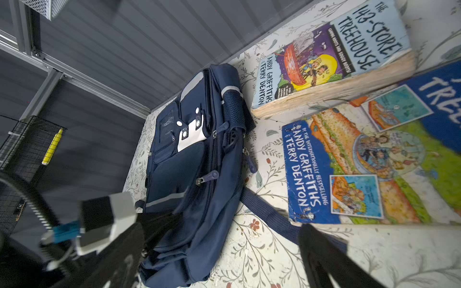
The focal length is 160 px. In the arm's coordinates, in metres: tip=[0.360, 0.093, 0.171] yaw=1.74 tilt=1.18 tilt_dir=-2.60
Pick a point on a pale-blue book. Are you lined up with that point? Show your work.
Pale-blue book: pixel (324, 62)
Going straight down, the gripper lands at: (309, 240)
Offset right in the image ~ 0.089 m
Offset up in the image ~ 0.203 m
Image right, in the arm's axes = (cos(yaw), sin(yaw)) = (cos(1.74), sin(1.74)) = (-0.168, 0.986)
Image up, in the arm's axes = (-sin(yaw), cos(yaw)) = (-0.986, -0.168)
Move = offset right * image right + offset up * image up = 0.089 * (-0.168, 0.986) + 0.203 * (-0.986, -0.168) = (-0.215, 0.054) m
Target = tip + move = (0.360, 0.093) + (-0.215, 0.054) = (0.145, 0.147) m
Distance to move = sqrt((-0.215)**2 + 0.054**2) = 0.222 m
Lined up (within 0.02 m)? 0.222 >= 0.02, so no
